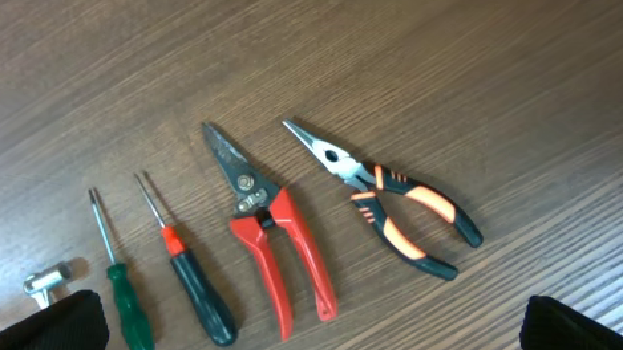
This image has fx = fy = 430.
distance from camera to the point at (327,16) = 334 mm.
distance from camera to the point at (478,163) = 317 mm.
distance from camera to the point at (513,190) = 313 mm.
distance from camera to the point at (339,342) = 321 mm.
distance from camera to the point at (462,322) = 313 mm.
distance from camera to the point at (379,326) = 319 mm.
